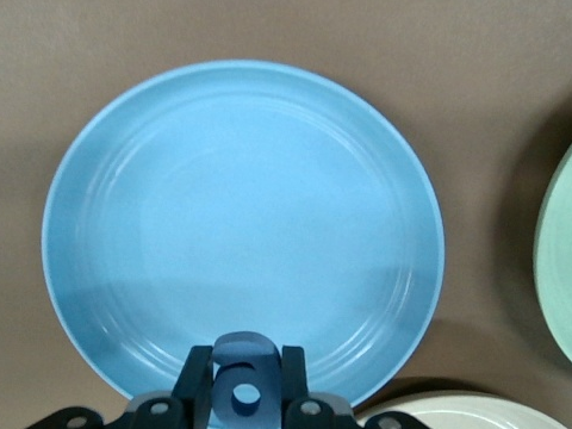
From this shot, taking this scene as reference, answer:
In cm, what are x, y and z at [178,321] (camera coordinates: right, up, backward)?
(-6.0, -6.0, -25.7)

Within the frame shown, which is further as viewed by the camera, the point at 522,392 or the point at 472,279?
the point at 522,392

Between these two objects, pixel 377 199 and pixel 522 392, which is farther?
pixel 522 392

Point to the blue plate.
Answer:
[242,207]

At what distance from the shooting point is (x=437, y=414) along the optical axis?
26.9 cm

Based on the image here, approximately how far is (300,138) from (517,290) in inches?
5.83

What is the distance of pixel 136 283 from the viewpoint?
0.248 metres

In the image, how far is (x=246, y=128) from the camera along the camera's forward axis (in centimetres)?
22.5

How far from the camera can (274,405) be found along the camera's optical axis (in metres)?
0.149

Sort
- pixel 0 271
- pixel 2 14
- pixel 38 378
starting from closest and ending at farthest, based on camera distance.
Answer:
1. pixel 2 14
2. pixel 0 271
3. pixel 38 378

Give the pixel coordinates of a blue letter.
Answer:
[246,386]

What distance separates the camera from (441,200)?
0.797ft

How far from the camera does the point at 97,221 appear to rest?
0.235 metres

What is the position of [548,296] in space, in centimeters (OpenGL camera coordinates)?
(13.1, -4.1, -23.1)

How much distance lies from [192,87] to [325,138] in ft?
0.222

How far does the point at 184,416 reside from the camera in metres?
0.115

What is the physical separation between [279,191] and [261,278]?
5.0cm

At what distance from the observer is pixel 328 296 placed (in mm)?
254

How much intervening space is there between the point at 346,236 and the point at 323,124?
0.060 meters
